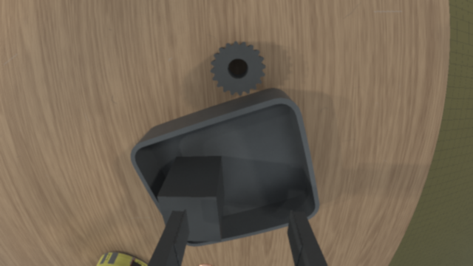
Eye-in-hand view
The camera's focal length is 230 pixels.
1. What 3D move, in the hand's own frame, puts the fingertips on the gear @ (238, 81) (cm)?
0.0cm left, 6.2cm up, 3.9cm forward
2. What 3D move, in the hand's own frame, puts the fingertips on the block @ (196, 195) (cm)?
2.2cm left, 0.8cm up, 1.2cm forward
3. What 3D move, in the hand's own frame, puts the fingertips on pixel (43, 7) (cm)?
15.0cm left, 12.9cm up, 5.4cm forward
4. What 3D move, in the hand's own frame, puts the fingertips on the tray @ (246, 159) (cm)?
0.5cm right, 0.6cm up, 5.7cm forward
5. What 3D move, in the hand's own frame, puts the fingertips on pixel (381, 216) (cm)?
14.0cm right, 6.2cm down, 6.4cm forward
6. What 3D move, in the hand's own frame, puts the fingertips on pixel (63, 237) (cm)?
20.5cm left, 10.7cm down, 6.2cm forward
